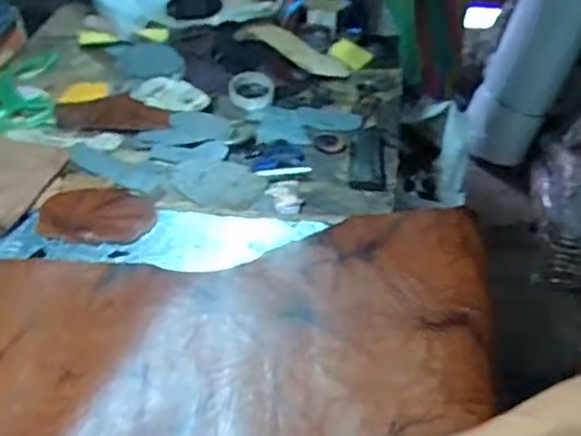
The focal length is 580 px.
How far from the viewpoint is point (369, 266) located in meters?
0.705

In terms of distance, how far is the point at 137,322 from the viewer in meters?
0.666

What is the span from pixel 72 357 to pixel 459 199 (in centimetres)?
88.6

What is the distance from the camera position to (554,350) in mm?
1664

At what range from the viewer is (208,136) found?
3.195ft

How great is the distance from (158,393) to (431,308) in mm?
307

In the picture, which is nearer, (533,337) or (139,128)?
(139,128)

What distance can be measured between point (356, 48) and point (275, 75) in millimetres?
198

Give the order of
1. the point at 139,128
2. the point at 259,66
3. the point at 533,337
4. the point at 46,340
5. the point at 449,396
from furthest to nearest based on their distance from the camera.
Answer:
the point at 533,337, the point at 259,66, the point at 139,128, the point at 46,340, the point at 449,396

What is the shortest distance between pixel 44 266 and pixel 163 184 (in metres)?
0.224

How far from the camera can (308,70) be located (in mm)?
1214

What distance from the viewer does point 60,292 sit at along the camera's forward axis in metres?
0.702

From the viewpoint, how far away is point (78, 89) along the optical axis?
3.852 ft

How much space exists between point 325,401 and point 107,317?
27.3 centimetres

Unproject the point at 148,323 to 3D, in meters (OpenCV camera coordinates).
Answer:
(-0.163, 0.121, 0.667)

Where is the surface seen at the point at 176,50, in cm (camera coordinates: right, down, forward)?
(-23.9, -35.2, 122.3)

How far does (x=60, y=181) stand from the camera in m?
0.891

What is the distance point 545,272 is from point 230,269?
1.428 meters

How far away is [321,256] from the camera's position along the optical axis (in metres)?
0.724

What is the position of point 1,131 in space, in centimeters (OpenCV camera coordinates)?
(-50.3, -15.0, 101.2)

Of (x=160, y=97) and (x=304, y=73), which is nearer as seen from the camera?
(x=160, y=97)

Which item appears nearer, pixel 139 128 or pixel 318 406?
pixel 318 406

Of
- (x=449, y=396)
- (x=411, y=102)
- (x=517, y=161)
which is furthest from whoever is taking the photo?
(x=517, y=161)
